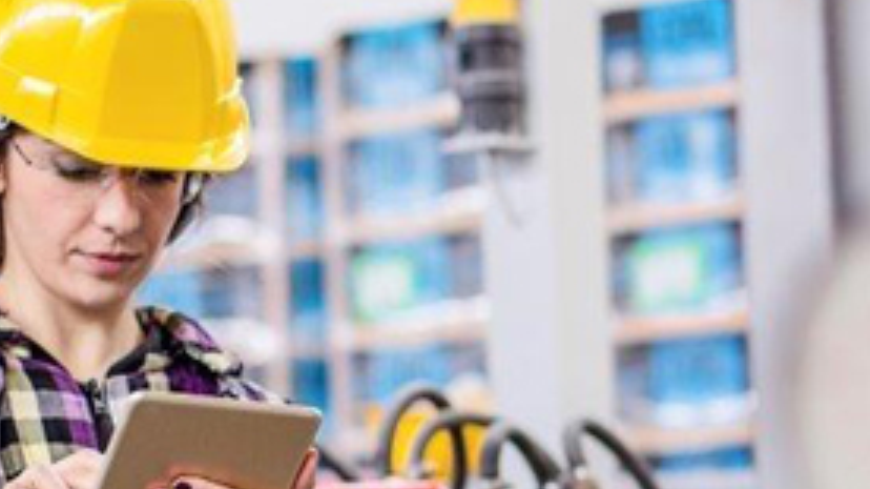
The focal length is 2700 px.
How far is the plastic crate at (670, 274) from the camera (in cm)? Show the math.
Edges: (612, 268), (742, 268)
Real size ~ 40.1 cm
Apparent size = 742 - 612 = 130 px
Distance from the camera = focal length * real size / apparent size = 2700 * 40.1 / 130 = 832.8 cm
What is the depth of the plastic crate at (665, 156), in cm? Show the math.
Edges: (608, 156), (738, 156)
Real size ~ 39.8 cm
Apparent size = 738 - 608 = 130 px
Distance from the camera = focal length * real size / apparent size = 2700 * 39.8 / 130 = 826.6 cm
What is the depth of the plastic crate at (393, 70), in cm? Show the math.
Edges: (339, 64), (446, 64)
Real size ~ 34.4 cm
Apparent size = 446 - 339 = 107 px
Distance from the camera = focal length * real size / apparent size = 2700 * 34.4 / 107 = 868.0 cm
